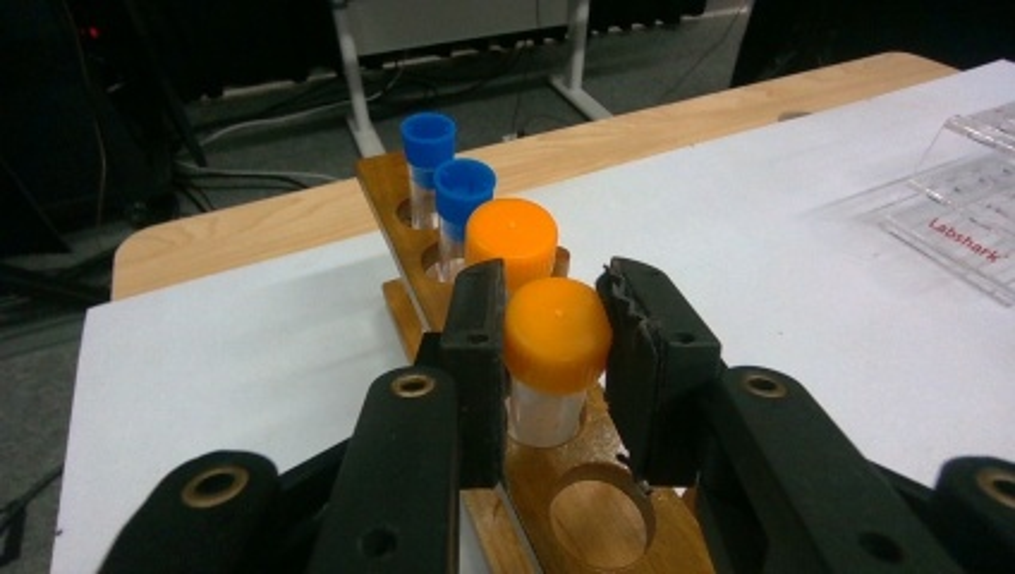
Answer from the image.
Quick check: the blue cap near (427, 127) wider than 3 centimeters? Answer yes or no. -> No.
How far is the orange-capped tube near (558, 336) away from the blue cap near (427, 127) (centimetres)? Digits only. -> 10.2
